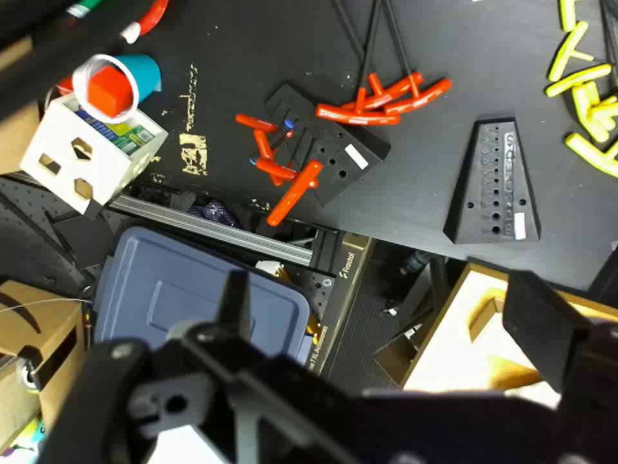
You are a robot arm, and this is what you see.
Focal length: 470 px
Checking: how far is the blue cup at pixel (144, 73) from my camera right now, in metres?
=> 0.715
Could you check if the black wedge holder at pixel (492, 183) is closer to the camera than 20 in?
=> nope
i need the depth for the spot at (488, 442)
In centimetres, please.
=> 8.6
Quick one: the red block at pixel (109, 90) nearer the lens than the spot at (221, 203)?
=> yep
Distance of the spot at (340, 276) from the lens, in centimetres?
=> 100.9
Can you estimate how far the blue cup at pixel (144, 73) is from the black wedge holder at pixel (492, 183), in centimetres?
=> 56.6
